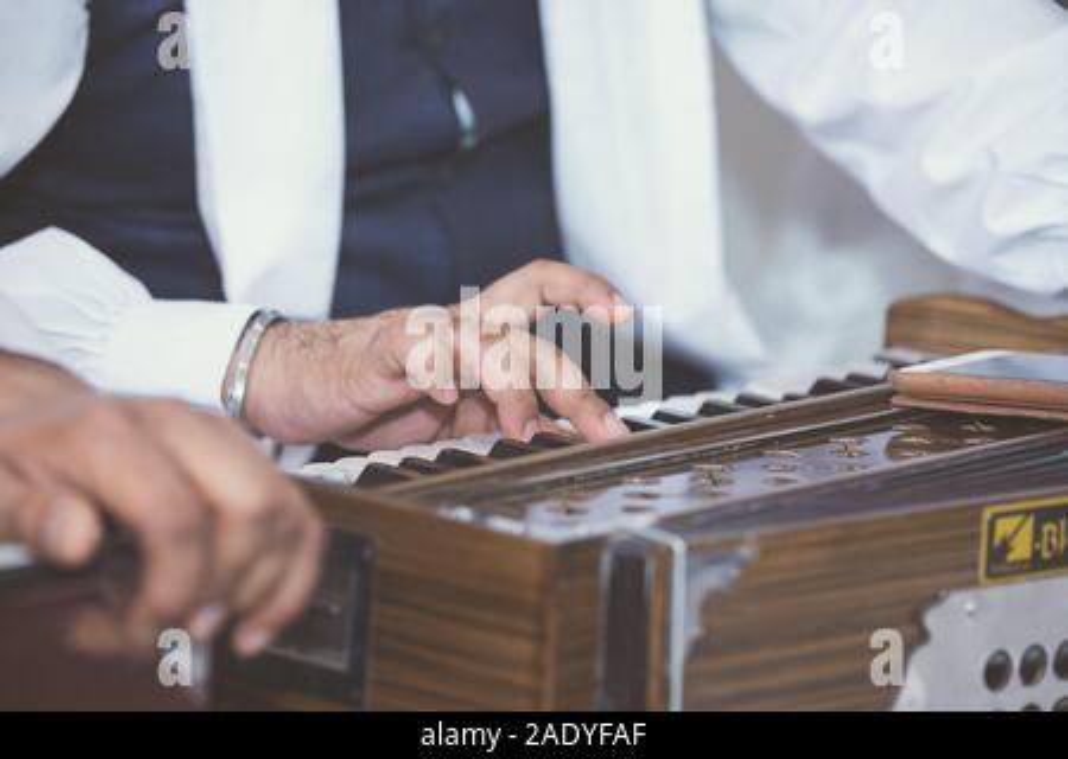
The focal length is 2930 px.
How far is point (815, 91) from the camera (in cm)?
184.9
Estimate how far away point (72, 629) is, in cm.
114.3
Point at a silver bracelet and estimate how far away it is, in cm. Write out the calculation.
Pixel: (245, 361)
Edge pixels: (226, 413), (264, 309)
Size in pixels = √((264 − 226)² + (413 − 309)²) = 111 px
Actual size ≈ 6.0 cm
Depth = focal length × actual size / size in pixels = 2930 × 6.0 / 111 = 158.4 cm
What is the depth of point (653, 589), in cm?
119.0
